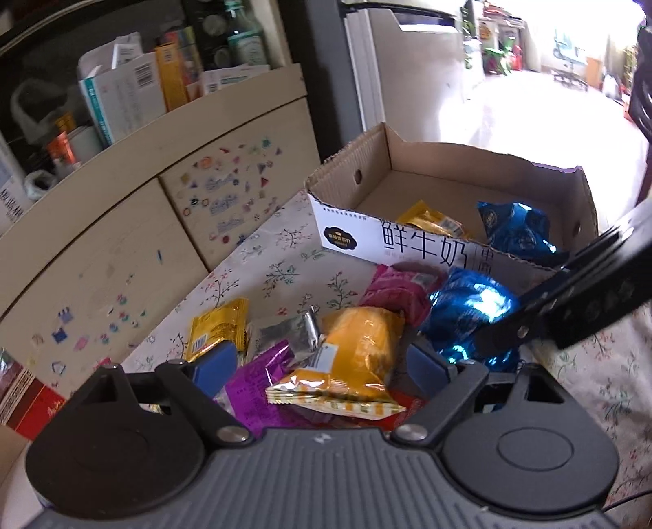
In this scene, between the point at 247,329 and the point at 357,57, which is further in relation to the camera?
the point at 357,57

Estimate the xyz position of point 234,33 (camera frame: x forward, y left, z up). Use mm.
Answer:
(332, 130, 355)

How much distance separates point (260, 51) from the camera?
0.358 meters

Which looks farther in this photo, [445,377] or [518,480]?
[445,377]

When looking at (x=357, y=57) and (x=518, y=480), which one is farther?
(x=357, y=57)

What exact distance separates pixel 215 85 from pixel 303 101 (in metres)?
0.152

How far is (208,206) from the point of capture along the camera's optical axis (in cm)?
35.2

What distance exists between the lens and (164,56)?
0.826ft

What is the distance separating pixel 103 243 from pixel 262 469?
30.6 centimetres

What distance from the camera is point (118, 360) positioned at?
0.299 meters

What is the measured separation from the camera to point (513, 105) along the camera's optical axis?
177.8 cm

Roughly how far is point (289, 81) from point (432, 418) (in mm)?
453

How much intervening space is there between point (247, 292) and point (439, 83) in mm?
618

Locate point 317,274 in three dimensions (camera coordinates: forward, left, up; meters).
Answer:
(0.328, 0.006, -0.002)

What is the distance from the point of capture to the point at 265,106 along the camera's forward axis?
364 millimetres

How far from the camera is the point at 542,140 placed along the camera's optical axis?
1.369 meters

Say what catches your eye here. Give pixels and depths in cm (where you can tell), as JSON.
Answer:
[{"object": "pink packet", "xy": [399, 289], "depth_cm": 24.4}, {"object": "purple packet", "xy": [261, 386], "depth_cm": 17.9}, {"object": "silver packet", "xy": [283, 334], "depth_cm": 24.7}, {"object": "cream cabinet", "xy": [122, 227], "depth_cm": 26.8}, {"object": "red box", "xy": [24, 402]}, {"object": "orange bag", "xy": [354, 358], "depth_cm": 16.1}]

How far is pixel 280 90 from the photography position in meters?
0.374
